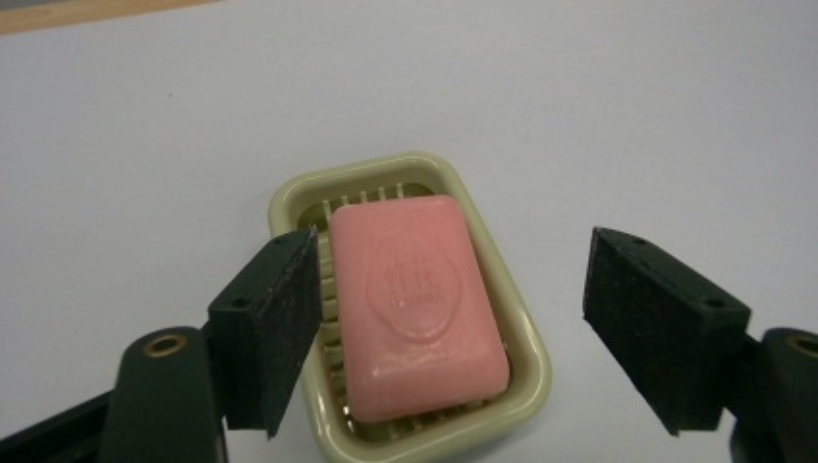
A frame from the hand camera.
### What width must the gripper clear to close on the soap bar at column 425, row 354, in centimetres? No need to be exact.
5 cm wide.

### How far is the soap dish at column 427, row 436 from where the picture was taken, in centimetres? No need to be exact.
Maybe 13 cm.

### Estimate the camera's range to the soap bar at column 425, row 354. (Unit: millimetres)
I'd estimate 128 mm.

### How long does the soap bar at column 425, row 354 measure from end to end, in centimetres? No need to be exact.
7 cm.

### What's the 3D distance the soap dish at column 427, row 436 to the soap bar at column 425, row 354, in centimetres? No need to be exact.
Roughly 3 cm.

